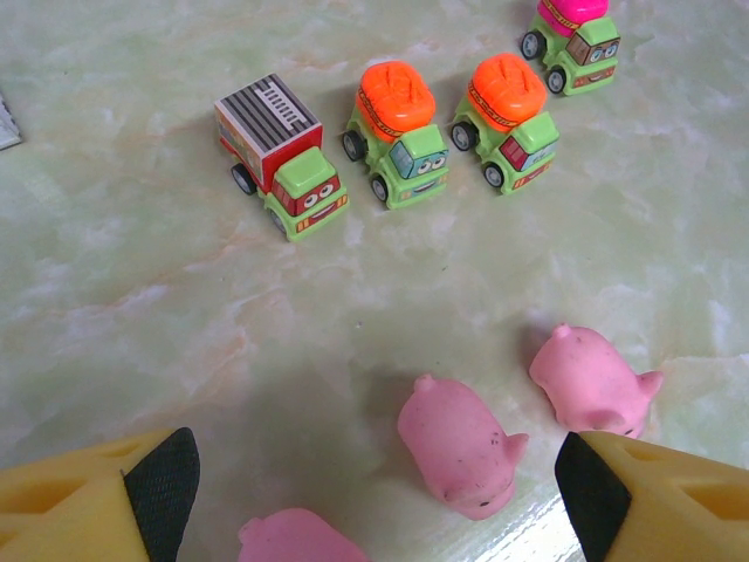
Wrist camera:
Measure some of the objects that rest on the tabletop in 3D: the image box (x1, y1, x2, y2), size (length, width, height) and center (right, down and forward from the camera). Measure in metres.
1. pink pig toy: [398, 375, 529, 521]; [0.044, 0.031, 0.026]; [0.025, 0.055, 0.154] m
2. green toy truck: [215, 74, 349, 241]; [0.048, 0.029, 0.037]; [-0.034, -0.042, 0.173] m
3. green toy truck: [342, 61, 448, 208]; [0.047, 0.029, 0.036]; [0.008, -0.055, 0.186] m
4. green toy truck: [451, 53, 559, 194]; [0.047, 0.027, 0.036]; [0.056, -0.064, 0.197] m

